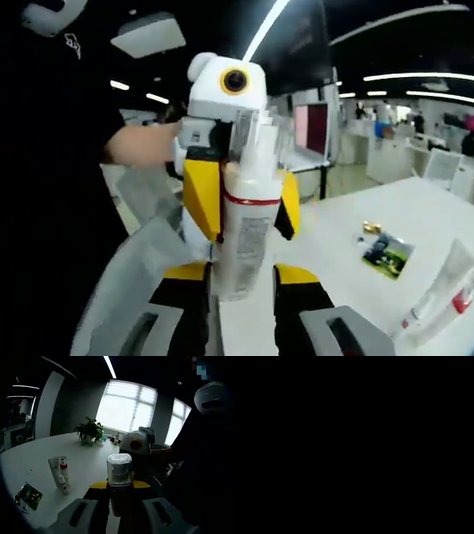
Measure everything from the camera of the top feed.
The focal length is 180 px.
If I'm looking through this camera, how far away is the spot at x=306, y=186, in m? 2.17
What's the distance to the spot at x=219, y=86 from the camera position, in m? 0.15
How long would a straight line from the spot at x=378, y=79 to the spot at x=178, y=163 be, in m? 5.89
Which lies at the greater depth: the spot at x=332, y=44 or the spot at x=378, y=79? spot at x=378, y=79
